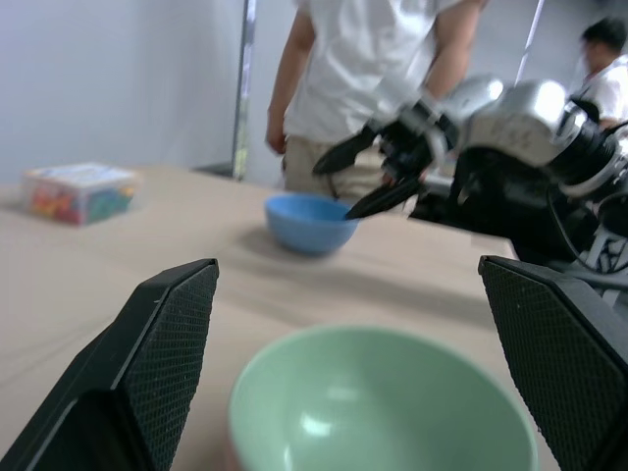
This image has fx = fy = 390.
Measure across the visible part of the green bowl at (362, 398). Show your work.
True size: about 14.6 cm
Edge pixels: (231, 398), (512, 398)
Size in the image = 512 - 231 = 281 px
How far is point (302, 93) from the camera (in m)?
0.983
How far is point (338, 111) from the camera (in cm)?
95.7
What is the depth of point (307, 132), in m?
0.998
